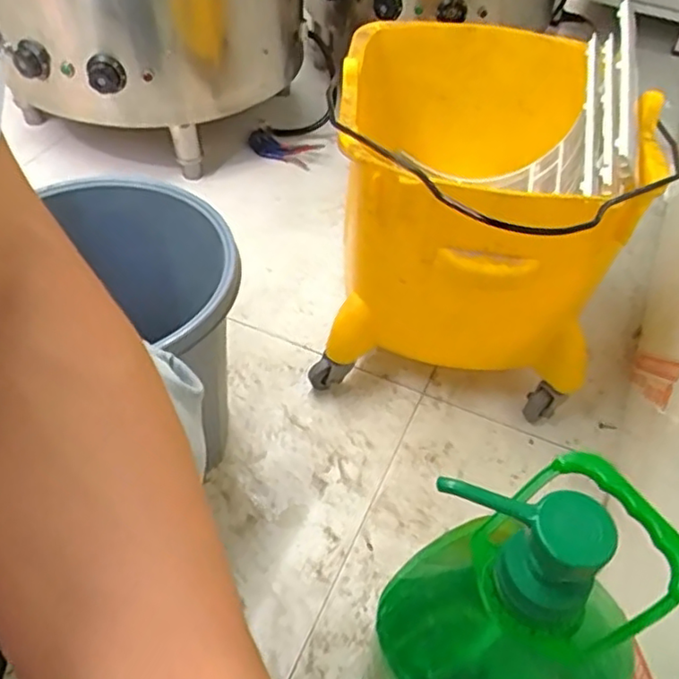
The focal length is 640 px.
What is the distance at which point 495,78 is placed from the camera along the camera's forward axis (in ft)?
3.040

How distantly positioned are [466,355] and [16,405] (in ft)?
1.943

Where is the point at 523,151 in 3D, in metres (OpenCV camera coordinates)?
(0.280, -0.286, 0.982)

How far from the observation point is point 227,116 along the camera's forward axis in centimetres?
121.7

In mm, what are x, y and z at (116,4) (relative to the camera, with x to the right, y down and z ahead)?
(-329, -496, 958)

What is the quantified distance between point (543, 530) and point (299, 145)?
102.5 cm

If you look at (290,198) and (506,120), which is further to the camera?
(290,198)

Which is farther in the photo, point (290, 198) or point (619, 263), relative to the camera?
point (290, 198)

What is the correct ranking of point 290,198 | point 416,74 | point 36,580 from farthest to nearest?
point 290,198
point 416,74
point 36,580

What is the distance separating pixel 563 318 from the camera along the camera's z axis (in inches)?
26.82

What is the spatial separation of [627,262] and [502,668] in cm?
77.8

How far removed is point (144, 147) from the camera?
1.109 m

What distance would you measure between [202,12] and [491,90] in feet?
1.587

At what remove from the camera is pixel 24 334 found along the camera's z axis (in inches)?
8.46

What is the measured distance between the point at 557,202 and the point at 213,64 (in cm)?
76.7

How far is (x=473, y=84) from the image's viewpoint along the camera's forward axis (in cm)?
95.4

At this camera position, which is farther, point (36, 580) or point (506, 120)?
point (506, 120)

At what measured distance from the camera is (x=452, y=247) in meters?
0.610

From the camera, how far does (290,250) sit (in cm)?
104.1

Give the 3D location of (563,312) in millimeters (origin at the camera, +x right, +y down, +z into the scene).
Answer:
(234, -28, 670)

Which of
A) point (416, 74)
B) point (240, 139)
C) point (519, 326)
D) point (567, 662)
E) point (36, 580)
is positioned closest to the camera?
point (36, 580)

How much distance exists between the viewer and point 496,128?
99.0 centimetres

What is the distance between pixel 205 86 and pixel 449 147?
44.1 cm
